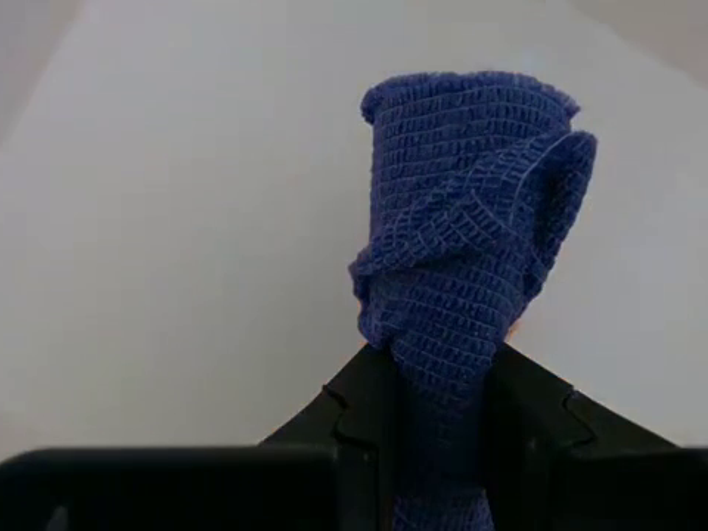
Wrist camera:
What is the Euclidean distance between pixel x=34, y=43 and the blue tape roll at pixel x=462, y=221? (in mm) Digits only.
205
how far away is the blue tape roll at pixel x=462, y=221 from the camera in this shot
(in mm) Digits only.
81
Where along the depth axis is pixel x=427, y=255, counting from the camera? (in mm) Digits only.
84
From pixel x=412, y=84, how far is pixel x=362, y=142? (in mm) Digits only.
116
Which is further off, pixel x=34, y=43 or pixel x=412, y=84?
pixel x=34, y=43
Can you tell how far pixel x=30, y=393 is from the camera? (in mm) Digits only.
187
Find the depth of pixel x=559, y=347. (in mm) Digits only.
203
